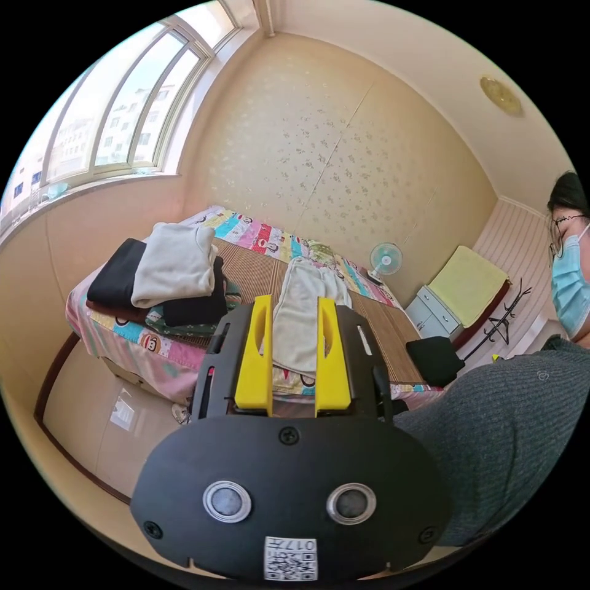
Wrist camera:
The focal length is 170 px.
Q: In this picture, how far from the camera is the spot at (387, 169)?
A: roughly 1.79 m
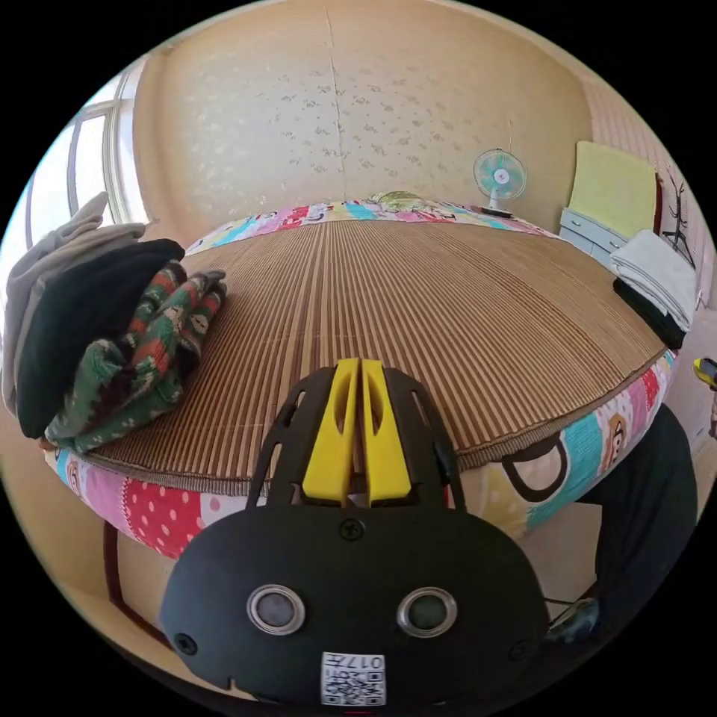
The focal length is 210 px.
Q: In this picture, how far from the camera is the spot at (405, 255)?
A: roughly 0.51 m
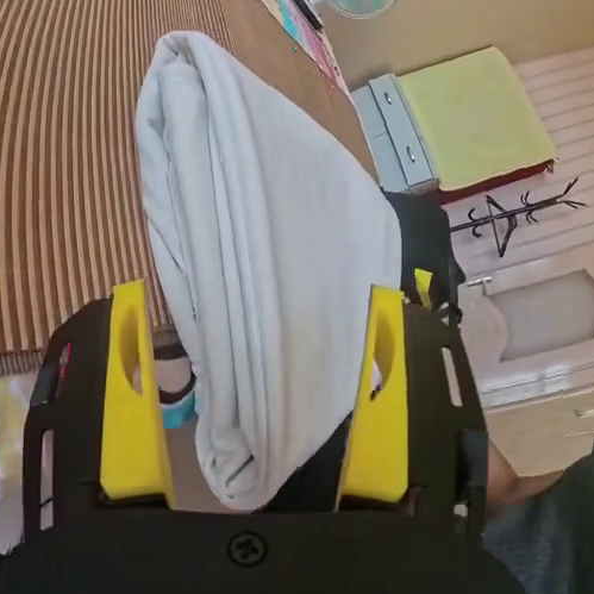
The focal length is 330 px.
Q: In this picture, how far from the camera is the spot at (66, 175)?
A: roughly 0.23 m
